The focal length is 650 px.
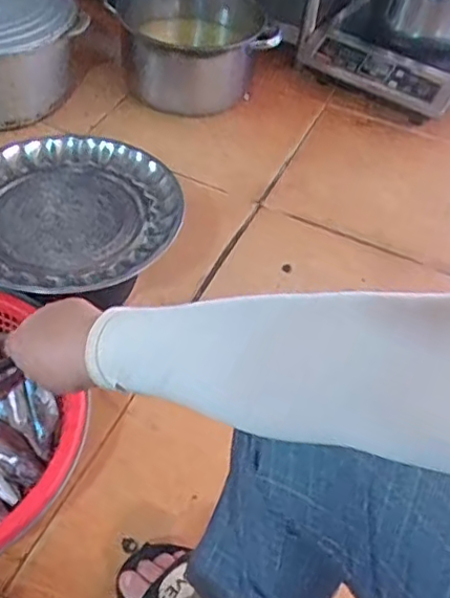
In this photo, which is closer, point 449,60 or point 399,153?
point 399,153

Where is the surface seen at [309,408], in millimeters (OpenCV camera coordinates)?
(46, 60, 359)

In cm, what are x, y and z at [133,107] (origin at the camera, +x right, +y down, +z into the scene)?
(-20.1, -42.1, 141.0)

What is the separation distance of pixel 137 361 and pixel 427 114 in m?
1.287

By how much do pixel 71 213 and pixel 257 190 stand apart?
47.6 cm

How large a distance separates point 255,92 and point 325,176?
0.291m

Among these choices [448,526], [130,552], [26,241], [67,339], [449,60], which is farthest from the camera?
[449,60]

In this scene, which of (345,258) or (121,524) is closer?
(121,524)

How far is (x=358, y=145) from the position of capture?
4.690ft

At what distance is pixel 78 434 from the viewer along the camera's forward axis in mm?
704

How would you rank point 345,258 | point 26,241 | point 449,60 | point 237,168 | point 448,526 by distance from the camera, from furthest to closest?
1. point 449,60
2. point 237,168
3. point 345,258
4. point 26,241
5. point 448,526

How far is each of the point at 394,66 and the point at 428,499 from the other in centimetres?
128.5

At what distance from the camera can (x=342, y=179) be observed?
138.2 cm

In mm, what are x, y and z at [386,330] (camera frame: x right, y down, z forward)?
(78, 15, 320)

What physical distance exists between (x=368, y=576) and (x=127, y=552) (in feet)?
1.418

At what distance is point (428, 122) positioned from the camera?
1523 mm

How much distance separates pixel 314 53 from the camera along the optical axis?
61.46 inches

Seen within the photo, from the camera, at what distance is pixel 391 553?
0.426 meters

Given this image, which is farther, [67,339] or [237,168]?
[237,168]

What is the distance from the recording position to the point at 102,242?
0.904 metres

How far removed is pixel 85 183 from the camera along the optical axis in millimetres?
987

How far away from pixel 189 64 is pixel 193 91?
0.084m

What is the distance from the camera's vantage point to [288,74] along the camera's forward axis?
153.3 cm
